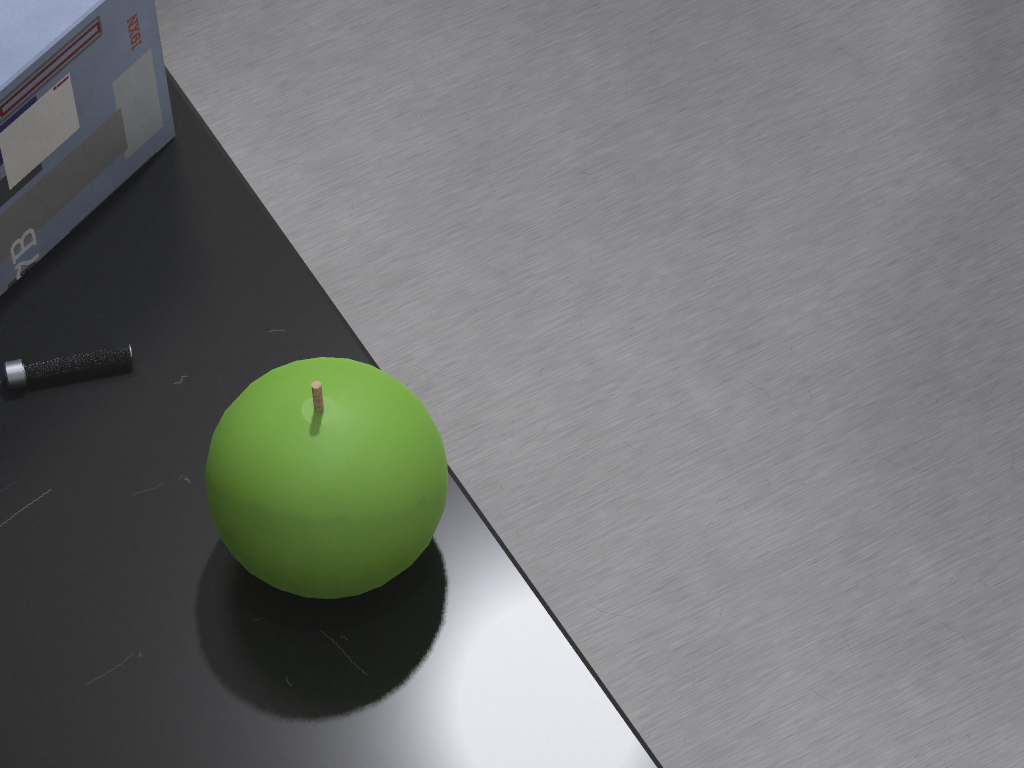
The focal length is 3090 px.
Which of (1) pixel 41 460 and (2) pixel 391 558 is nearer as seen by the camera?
(2) pixel 391 558

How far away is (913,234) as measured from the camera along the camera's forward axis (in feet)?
6.548

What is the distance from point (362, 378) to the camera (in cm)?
78.7

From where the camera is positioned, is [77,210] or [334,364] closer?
[334,364]

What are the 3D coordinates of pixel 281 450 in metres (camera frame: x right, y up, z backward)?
(-0.058, -0.017, -0.772)

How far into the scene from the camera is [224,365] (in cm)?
86.0

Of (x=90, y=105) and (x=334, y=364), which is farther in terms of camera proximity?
(x=90, y=105)

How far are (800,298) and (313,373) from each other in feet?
3.946

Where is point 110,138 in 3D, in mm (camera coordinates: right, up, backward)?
(-115, 70, -884)

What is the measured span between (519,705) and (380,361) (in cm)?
115.8

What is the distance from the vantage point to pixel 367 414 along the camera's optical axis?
0.777 metres

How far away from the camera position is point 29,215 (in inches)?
34.20

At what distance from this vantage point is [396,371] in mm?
1935

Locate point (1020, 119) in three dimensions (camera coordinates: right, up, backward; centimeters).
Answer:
(33.8, 17.6, -205.6)

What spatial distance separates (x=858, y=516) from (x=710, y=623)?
4.69 inches

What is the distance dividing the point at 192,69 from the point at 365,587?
135.0 cm

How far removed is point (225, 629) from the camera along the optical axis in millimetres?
805

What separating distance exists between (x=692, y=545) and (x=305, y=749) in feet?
3.536

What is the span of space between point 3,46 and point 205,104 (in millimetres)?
1248

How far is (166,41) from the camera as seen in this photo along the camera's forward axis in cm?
211.7

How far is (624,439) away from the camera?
6.228 feet
